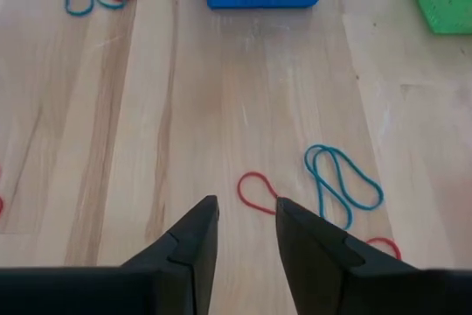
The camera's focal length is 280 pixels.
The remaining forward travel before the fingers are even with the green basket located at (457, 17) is 23.4 cm.
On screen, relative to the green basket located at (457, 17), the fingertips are lower.
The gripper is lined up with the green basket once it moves 23.6 cm to the right and 9.1 cm up.
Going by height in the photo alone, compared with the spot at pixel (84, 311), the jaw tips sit higher.
